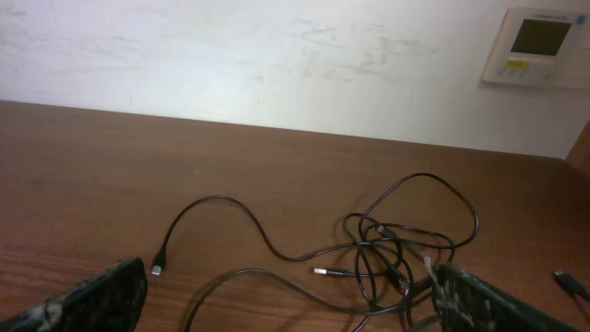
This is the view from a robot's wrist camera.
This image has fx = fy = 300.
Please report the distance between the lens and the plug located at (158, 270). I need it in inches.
approximately 11.4 in

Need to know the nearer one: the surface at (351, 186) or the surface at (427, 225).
the surface at (427, 225)

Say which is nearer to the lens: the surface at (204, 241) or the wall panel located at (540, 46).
the surface at (204, 241)

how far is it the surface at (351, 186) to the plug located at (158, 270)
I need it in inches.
approximately 11.2 in

